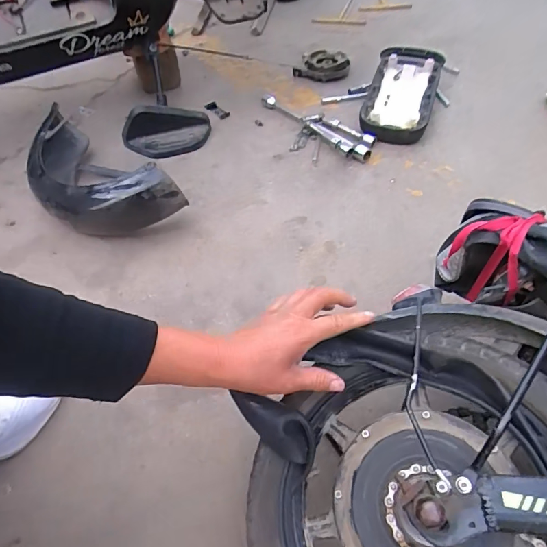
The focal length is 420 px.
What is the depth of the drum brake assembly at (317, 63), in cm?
115.5
